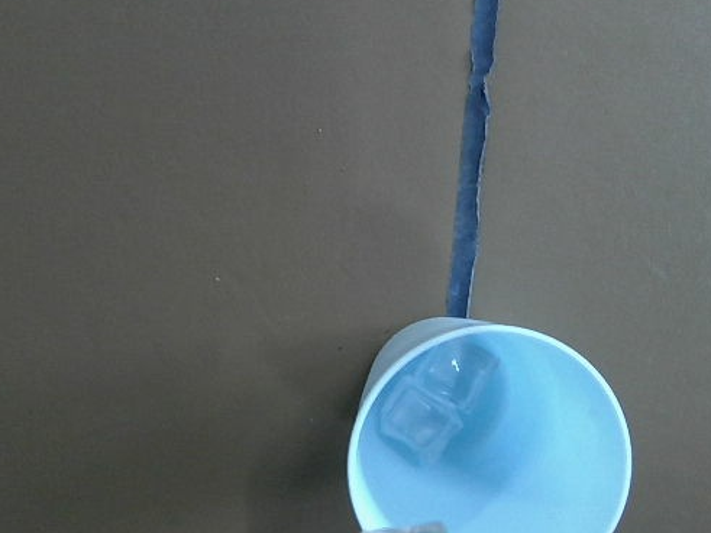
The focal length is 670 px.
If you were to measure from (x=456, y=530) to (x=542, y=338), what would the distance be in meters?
0.076

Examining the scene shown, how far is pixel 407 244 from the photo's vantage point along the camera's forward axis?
0.262m

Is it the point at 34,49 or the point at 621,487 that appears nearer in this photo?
the point at 621,487

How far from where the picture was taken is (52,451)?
263 mm

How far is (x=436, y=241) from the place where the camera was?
26.2 cm

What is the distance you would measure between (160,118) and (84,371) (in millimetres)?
103

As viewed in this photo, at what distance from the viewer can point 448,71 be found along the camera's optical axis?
0.257m

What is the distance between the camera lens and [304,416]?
0.266m

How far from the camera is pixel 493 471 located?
244mm

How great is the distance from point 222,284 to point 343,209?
0.183 ft

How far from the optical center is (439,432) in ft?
0.861

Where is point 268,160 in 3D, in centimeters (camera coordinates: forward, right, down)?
(25.7, -3.4, -4.1)

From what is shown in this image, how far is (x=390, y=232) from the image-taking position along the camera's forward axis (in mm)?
261

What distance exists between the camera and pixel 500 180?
26.1cm

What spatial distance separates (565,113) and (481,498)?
0.483 ft

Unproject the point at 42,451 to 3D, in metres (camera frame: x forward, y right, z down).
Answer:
(0.263, -0.123, 0.073)

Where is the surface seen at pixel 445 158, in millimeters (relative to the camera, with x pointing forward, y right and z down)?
(260, 35, -42)

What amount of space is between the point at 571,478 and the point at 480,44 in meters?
0.160

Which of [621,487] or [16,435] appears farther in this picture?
[16,435]

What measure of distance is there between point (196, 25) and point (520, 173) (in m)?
0.137

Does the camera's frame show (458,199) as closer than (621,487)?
No
